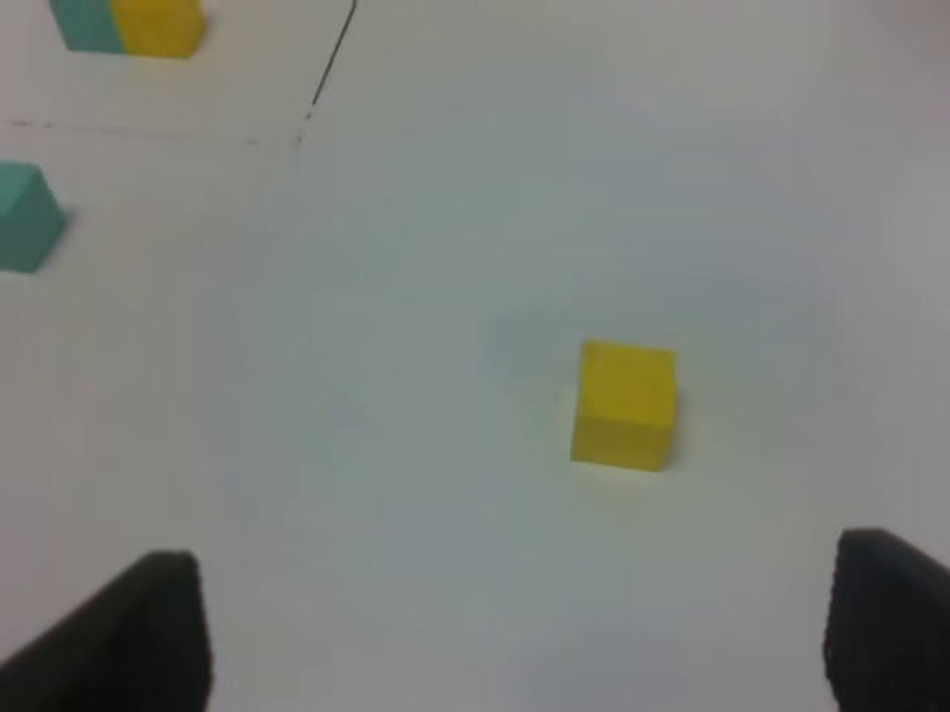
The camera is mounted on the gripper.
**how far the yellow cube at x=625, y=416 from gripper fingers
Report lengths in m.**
About 0.263 m straight-line.

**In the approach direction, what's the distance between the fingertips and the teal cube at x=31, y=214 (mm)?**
358 mm forward.

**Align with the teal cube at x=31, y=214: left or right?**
Looks like left.

